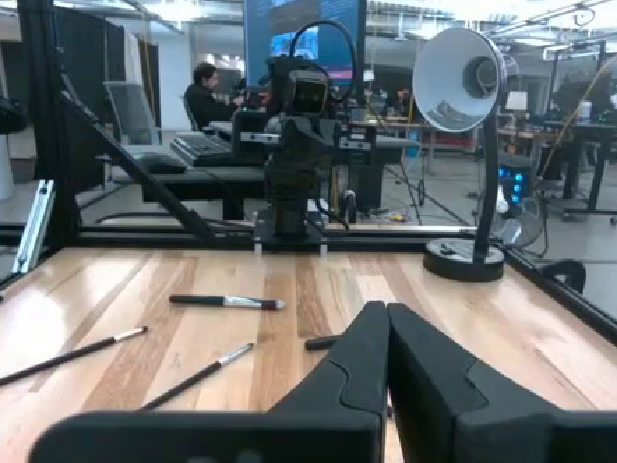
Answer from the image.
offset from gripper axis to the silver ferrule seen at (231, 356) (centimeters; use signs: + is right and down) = [-12.0, 20.8]
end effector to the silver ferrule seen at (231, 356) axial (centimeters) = 27.9
